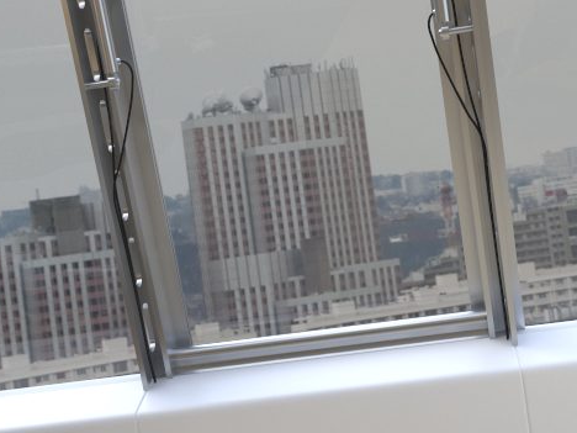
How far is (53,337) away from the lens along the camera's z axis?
4.95 meters

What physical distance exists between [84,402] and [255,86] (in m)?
1.50

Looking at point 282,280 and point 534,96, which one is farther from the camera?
point 282,280

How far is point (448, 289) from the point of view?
4.71 meters

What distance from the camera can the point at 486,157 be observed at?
426 centimetres

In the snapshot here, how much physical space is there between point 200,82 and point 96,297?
1.08 m

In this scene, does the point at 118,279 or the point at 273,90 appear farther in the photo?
the point at 118,279

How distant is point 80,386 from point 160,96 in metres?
1.31

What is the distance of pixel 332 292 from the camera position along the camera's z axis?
15.6ft

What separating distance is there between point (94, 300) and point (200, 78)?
1115mm

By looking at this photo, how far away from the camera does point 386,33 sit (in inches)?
175

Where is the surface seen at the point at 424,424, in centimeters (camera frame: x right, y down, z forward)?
(53, 81, 426)

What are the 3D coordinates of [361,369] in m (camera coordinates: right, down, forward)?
(0.30, 0.62, 4.45)

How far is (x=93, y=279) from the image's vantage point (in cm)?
485

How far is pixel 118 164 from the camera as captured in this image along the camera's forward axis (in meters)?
4.43

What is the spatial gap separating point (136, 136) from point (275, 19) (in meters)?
0.77

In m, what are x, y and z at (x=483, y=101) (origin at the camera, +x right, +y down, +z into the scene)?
(0.75, -0.44, 4.16)

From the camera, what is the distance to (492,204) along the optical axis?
4.50 metres

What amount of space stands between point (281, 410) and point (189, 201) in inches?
39.2

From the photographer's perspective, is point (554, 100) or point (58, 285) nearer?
point (554, 100)

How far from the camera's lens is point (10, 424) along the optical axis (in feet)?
14.9
